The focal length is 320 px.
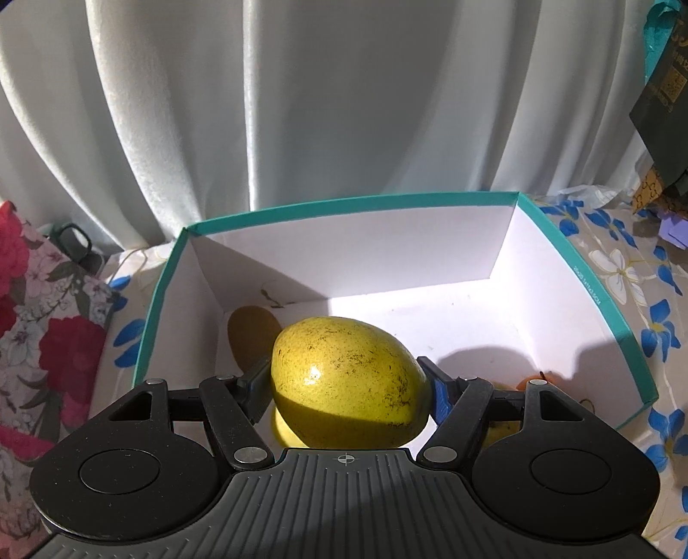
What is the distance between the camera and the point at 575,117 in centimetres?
32.9

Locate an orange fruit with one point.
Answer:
(524, 382)

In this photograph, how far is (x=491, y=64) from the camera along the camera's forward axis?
284 millimetres

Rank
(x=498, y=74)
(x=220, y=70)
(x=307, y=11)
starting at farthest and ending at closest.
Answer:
(x=498, y=74) → (x=220, y=70) → (x=307, y=11)

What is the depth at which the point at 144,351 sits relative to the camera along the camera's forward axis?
152 mm

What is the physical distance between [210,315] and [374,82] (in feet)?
0.939

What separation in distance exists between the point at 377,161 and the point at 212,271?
0.236 meters

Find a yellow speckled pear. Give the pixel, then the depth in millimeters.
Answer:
(348,381), 100 millimeters

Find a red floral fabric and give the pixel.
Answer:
(43, 336)

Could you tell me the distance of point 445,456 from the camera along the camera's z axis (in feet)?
0.198

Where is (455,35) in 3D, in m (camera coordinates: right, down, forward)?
(0.124, -0.275, 0.262)

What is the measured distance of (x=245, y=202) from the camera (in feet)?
1.182

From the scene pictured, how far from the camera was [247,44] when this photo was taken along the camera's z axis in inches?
8.48

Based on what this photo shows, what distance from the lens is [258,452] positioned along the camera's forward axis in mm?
62

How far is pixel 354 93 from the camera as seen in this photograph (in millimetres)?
296

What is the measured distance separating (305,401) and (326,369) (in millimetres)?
14

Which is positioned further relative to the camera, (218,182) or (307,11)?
(218,182)

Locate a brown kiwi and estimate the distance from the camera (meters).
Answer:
(252, 333), 0.247 meters

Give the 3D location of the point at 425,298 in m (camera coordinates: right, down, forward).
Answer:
(0.079, 0.014, 0.307)

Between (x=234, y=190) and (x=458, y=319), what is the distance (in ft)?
0.911

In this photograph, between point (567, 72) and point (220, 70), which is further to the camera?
point (567, 72)

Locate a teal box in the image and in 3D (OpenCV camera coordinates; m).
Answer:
[357,204], at (0.010, -0.060, 0.239)
